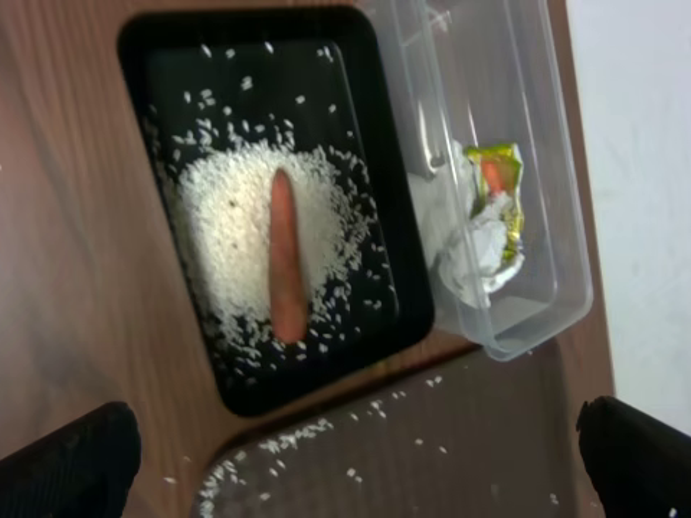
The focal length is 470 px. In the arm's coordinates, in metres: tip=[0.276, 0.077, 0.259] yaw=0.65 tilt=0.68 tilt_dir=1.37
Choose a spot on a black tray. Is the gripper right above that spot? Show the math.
Black tray: at (166, 41)
Spot straight below the gripper: (154, 296)
Offset right in the image ≈ 0.004 m
Offset up in the image ≈ 0.173 m
Image right, in the arm's axes = (cos(yaw), sin(yaw)) = (cos(0.65), sin(0.65)) = (0.796, 0.605)
Image up, in the arm's axes = (-sin(yaw), cos(yaw)) = (-0.605, 0.796)
Move = offset right × image right + offset up × image up = 0.004 × (0.796, 0.605) + 0.173 × (-0.605, 0.796) = (-0.101, 0.140) m
Goal = tip + move = (0.276, 0.077) + (-0.101, 0.140) = (0.175, 0.217) m
Length of the move = √((-0.101)² + 0.140²) = 0.173 m
Lined up (within 0.02 m)? 0.173 ≥ 0.02, so no
